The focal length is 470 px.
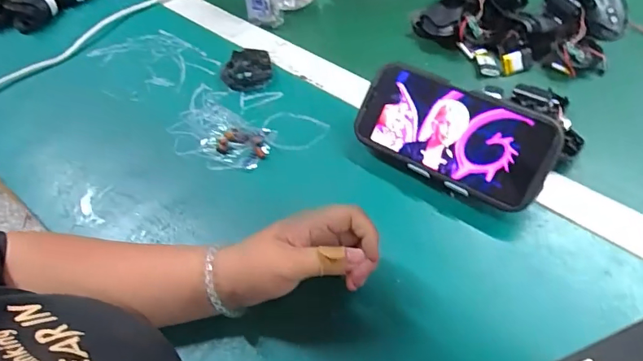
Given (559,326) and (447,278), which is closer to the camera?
(559,326)

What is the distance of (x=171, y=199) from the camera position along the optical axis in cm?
48.1

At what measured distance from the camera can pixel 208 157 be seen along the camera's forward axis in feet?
1.63

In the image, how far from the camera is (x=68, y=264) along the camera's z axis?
1.233 feet

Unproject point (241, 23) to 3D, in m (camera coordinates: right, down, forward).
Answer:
(-0.105, -0.205, 0.620)

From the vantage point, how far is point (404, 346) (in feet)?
1.21

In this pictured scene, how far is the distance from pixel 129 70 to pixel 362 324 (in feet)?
1.41

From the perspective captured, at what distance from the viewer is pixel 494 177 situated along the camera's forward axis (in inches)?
15.80

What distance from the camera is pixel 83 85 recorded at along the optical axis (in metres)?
0.59

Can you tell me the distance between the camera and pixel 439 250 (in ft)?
1.35

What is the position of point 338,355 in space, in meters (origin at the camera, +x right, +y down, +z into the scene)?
(0.013, 0.137, 0.372)

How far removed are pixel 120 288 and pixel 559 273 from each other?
350mm

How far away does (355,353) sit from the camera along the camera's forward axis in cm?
37.2

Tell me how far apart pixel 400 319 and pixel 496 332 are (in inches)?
2.87

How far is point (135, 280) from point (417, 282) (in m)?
0.23

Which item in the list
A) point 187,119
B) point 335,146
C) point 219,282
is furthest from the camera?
point 187,119

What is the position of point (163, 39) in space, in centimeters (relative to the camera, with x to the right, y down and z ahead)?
(-20.6, -18.4, 61.7)

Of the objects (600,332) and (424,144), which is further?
(424,144)

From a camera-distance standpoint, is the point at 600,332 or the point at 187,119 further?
the point at 187,119

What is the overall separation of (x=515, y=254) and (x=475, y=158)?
0.09 m

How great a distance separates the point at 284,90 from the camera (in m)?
0.54

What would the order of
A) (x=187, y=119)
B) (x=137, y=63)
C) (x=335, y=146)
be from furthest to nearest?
1. (x=137, y=63)
2. (x=187, y=119)
3. (x=335, y=146)

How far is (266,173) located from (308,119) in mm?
78
